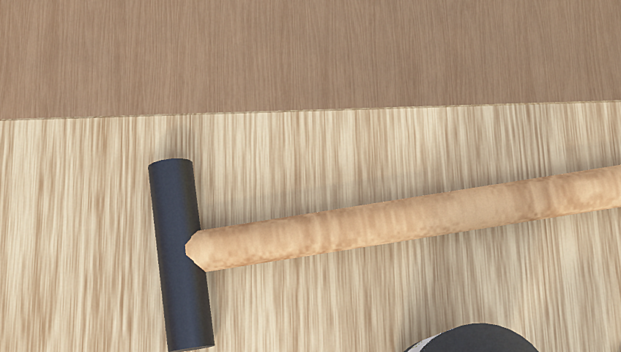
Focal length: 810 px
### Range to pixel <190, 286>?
roughly 461 mm

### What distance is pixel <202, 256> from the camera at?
roughly 466 mm

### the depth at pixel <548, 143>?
roughly 503 mm

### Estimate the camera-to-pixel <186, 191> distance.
roughly 477 mm

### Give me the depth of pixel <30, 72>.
roughly 1441 mm

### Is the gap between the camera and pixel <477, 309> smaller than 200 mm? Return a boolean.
false

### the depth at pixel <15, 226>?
roughly 498 mm

